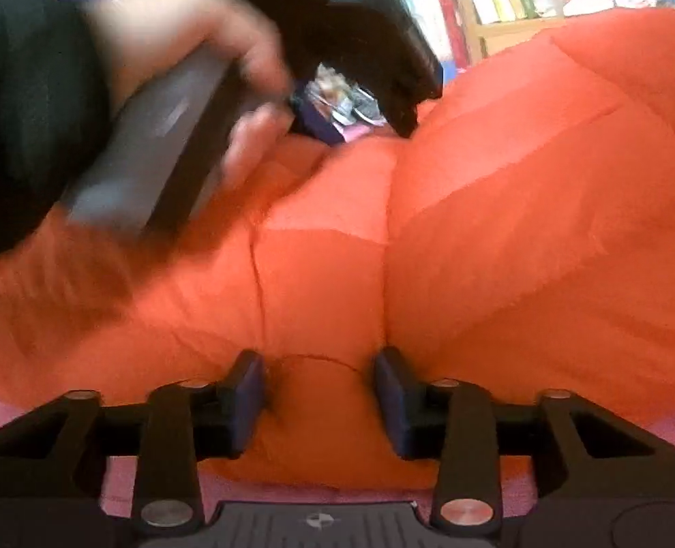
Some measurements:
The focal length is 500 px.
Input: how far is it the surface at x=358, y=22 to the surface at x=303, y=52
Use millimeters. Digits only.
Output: 29
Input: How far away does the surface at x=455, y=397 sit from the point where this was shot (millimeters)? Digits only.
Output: 93
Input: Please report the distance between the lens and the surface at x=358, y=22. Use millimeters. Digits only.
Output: 192
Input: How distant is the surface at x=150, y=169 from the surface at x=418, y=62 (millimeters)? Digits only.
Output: 131
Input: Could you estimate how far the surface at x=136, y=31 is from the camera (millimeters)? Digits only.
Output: 133
